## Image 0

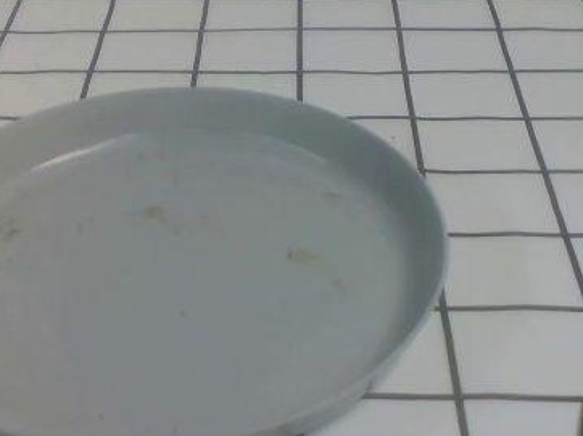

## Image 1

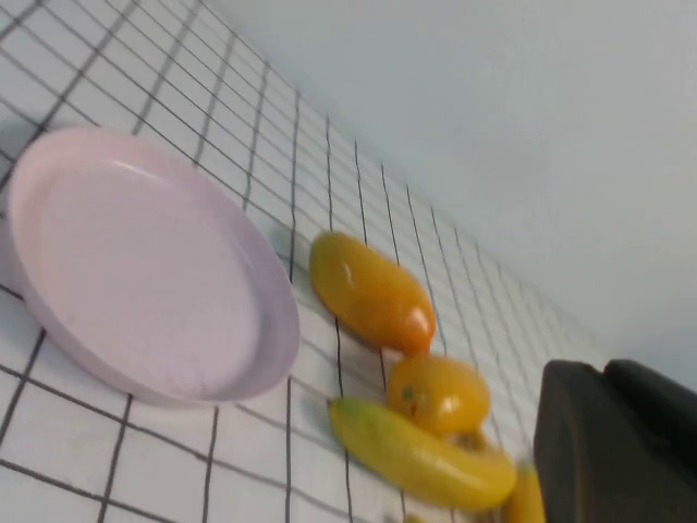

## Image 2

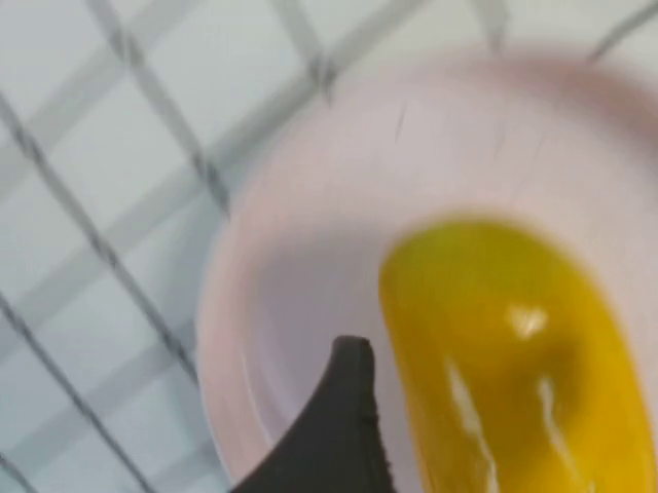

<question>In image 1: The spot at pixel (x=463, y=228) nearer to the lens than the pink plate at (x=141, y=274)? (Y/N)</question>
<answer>N</answer>
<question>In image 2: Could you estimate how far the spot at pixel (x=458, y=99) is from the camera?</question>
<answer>The spot at pixel (x=458, y=99) is at a depth of 0.187 meters.</answer>
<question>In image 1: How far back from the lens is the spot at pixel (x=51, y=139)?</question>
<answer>The spot at pixel (x=51, y=139) appears at a camera distance of 0.350 meters.</answer>
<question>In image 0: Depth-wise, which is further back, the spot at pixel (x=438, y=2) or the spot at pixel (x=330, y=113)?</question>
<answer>Of the spot at pixel (x=438, y=2) and the spot at pixel (x=330, y=113), the one sitting further away is the spot at pixel (x=438, y=2).</answer>
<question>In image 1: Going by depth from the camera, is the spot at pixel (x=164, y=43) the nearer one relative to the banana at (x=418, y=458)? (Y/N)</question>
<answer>N</answer>
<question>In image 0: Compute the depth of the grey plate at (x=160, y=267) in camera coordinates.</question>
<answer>The grey plate at (x=160, y=267) lies at roughly 0.357 meters from the camera.</answer>
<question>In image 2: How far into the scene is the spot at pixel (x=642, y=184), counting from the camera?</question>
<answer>The distance from the camera to the spot at pixel (x=642, y=184) is 0.187 meters.</answer>
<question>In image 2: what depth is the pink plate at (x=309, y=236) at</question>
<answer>The depth at the pink plate at (x=309, y=236) is 0.213 meters.</answer>
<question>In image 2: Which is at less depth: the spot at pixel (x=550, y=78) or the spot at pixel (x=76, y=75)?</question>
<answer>Weighing the spot at pixel (x=550, y=78) against the spot at pixel (x=76, y=75) for camera distance, the nearer is the spot at pixel (x=550, y=78).</answer>
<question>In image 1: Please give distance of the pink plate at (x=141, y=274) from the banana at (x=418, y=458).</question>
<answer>The segment joining the pink plate at (x=141, y=274) and the banana at (x=418, y=458) has a length of 0.193 meters.</answer>
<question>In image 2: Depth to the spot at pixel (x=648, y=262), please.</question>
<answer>From the lens, the spot at pixel (x=648, y=262) is about 0.195 meters away.</answer>
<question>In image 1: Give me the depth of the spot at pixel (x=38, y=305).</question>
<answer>Seen from the camera, the spot at pixel (x=38, y=305) lies at a depth of 0.288 meters.</answer>
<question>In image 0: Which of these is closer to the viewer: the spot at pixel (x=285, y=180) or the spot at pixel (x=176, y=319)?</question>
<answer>From the camera's viewpoint, the closer of the spot at pixel (x=285, y=180) and the spot at pixel (x=176, y=319) is the spot at pixel (x=176, y=319).</answer>
